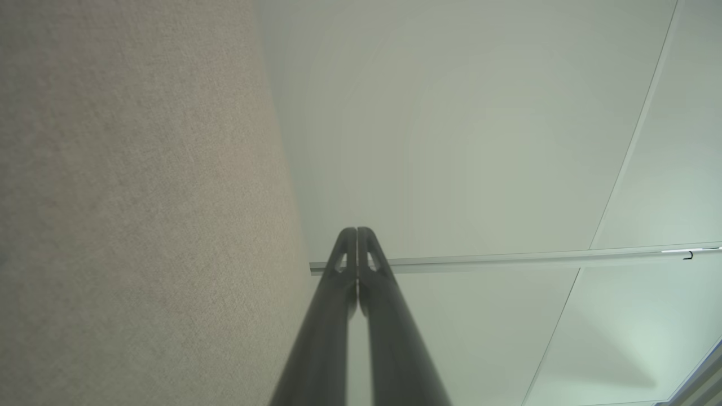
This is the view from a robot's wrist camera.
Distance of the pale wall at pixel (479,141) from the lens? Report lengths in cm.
58.6 centimetres
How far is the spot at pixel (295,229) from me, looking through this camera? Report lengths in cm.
45.3 centimetres
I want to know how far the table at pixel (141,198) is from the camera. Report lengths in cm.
15.6 centimetres
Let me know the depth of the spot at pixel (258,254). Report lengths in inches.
11.9 inches
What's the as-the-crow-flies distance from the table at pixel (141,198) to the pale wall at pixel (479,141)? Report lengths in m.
0.586 metres
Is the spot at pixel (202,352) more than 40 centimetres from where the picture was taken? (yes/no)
No
